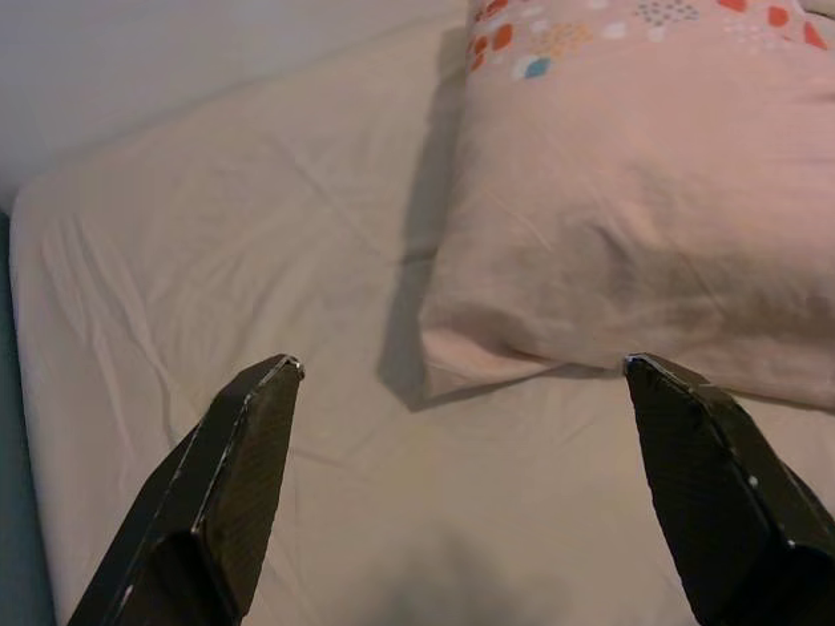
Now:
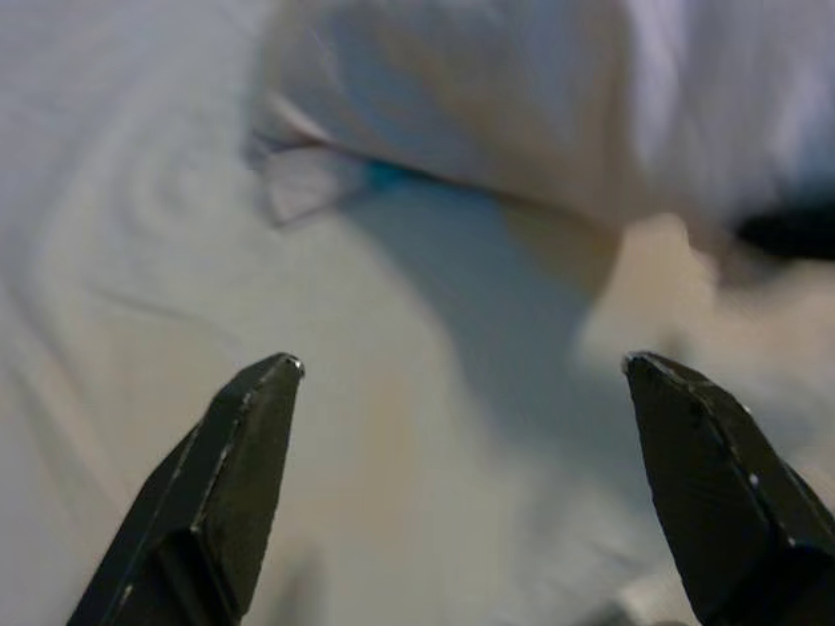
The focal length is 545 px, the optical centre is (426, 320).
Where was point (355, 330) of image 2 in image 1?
[447, 478]
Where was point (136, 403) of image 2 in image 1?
[304, 530]
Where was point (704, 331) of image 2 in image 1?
hidden
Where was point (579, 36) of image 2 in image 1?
[595, 285]
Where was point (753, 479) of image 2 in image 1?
on the gripper
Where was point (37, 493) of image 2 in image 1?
hidden
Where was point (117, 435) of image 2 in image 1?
[294, 553]
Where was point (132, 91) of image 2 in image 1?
[278, 284]
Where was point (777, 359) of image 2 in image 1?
hidden
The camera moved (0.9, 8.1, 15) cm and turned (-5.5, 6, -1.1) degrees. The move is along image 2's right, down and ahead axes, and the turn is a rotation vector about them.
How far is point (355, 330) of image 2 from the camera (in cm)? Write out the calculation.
Same point in image 1: (447, 478)
Lens distortion: small
Corrected for the turn = (447, 478) rotated by (5.5, -6, 1.1) degrees = (388, 423)
Shift in y = 423 − 330 = 93 px
Pixels from centre = 423 − 320 = 103 px
Depth = (focal length × move down − pixels from centre × move ahead) / shift = (545 × 8.1 − 103 × 15) / 93 = (4414.5 − 1545) / 93 = 2869.5 / 93 = 30.9 cm
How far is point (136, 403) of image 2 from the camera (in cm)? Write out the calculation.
Same point in image 1: (304, 530)
Lens distortion: small
Corrected for the turn = (304, 530) rotated by (5.5, -6, 1.1) degrees = (244, 474)
Shift in x = 244 − 136 = 108 px
Pixels from centre = 244 − 426 = -182 px
Depth = (focal length × move right − pixels from centre × move ahead) / shift = (545 × 0.9 − (-182) × 15) / 108 = (490.5 − (-2730)) / 108 = 3220.5 / 108 = 29.8 cm
